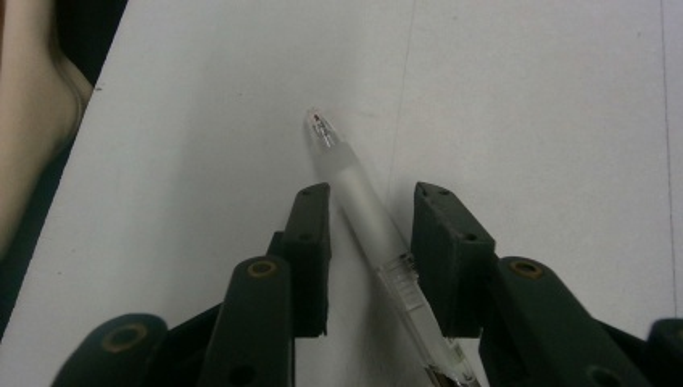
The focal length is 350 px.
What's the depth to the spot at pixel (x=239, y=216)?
approx. 0.114 metres
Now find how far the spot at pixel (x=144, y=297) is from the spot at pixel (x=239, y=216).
approx. 0.038 metres
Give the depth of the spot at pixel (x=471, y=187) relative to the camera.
approx. 0.116 metres
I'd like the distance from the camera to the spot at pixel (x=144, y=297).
approx. 0.109 metres
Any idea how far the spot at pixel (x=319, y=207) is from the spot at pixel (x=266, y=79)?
approx. 0.065 metres
